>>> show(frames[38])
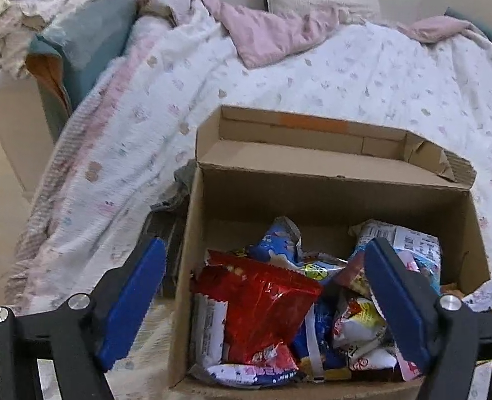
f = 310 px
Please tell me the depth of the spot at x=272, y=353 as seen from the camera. I'd estimate 9.4 inches.
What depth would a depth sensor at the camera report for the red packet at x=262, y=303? 9.2 inches.
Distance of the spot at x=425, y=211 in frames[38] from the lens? Estimated at 11.8 inches.
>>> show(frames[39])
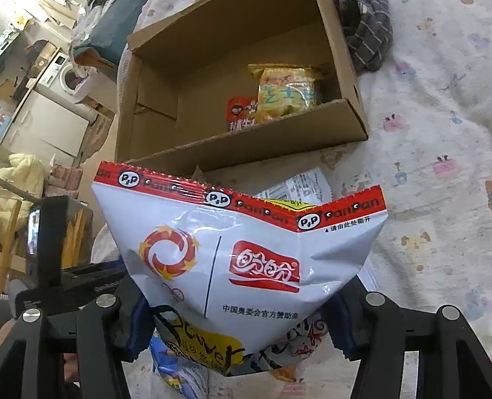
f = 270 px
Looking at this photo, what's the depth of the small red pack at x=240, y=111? It's 13.1 inches away.
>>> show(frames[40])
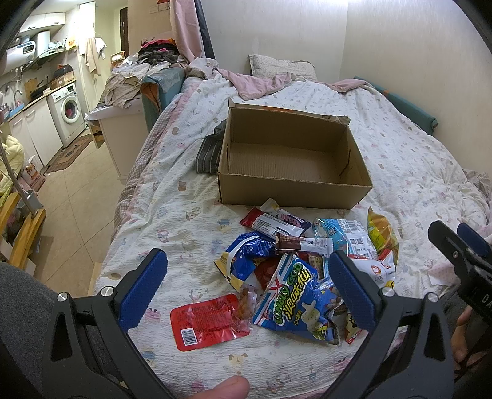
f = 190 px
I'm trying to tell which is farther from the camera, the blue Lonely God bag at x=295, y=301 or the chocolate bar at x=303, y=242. The farther one is the chocolate bar.
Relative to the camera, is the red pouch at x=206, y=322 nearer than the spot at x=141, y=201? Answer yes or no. Yes
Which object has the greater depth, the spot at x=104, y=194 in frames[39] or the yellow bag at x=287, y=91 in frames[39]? The yellow bag at x=287, y=91 in frames[39] is more distant.
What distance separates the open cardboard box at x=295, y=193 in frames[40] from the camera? It's about 12.6 inches away.
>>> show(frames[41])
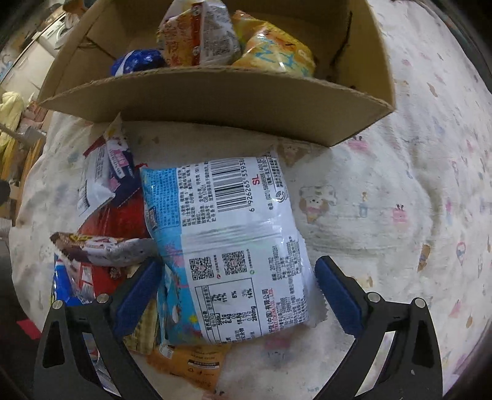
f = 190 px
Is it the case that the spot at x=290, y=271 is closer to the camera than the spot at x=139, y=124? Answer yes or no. Yes
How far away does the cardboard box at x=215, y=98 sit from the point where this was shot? Maybe 3.7 inches.
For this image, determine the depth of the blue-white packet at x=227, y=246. 3.1 inches or so.
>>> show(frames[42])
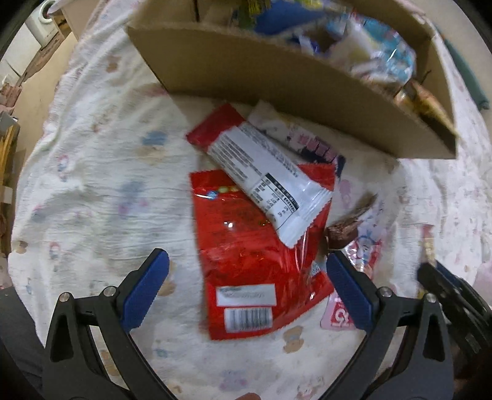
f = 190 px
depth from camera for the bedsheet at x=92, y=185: Looks like 4.4 inches.
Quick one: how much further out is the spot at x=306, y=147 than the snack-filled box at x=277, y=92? About 0.9 inches further away.
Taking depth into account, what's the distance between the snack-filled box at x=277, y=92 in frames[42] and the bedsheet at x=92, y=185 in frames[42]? 6.1 inches or so.
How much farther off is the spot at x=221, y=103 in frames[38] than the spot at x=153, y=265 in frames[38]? by 17.7 inches
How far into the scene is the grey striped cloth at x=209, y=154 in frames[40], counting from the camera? About 16.8 inches from the camera.
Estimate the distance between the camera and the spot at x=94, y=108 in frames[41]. Somewhere near 4.5 inches.
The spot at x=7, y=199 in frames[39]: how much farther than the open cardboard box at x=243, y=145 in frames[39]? Close to 47.9 inches.
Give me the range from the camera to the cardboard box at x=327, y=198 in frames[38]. I'd estimate 11.4 inches.
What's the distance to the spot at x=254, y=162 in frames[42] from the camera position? Its depth is about 4.4 inches.
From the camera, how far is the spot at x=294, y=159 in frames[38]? 12.7 inches, roughly.
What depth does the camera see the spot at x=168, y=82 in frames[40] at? I'd estimate 20.3 inches.
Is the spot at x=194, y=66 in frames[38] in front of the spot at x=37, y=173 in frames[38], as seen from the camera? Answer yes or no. Yes
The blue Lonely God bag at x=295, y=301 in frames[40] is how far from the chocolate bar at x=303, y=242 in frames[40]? About 3.2 inches apart.
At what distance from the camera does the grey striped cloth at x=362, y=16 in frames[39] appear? That's 8.6 inches.
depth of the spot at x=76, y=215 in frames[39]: About 56.5 inches from the camera.
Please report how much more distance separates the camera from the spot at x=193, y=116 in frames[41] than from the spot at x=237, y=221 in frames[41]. Roughly 2.1 inches farther from the camera.
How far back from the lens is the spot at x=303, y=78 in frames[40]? It's roughly 40.1 inches from the lens.
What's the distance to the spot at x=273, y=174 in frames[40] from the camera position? 16.4 inches, roughly.
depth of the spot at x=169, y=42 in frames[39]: Close to 12.8 inches.
